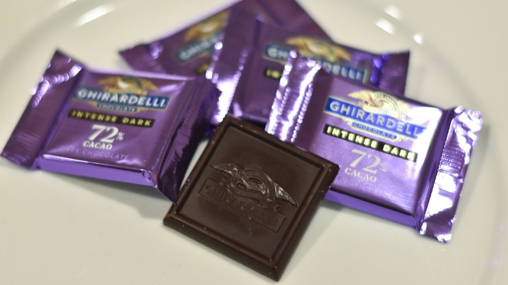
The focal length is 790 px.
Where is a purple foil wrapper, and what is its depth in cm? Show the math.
Position in the image: (379, 144)
Opposite edges: (279, 88), (459, 193)
Size in the image = √((459 - 279)² + (193 - 88)²) = 208 px
Physical size ≈ 7.1 cm
Distance from the camera = focal length × physical size / size in the image = 790 × 7.1 / 208 = 27.0 cm
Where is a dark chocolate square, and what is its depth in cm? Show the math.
Position in the image: (251, 196)
Opposite edges: (168, 226), (336, 164)
Size in the image = √((336 - 168)² + (226 - 164)²) = 179 px
Physical size ≈ 5.9 cm
Distance from the camera = focal length × physical size / size in the image = 790 × 5.9 / 179 = 26.0 cm
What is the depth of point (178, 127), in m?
0.27
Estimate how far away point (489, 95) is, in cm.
29.5
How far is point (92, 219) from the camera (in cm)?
26.8
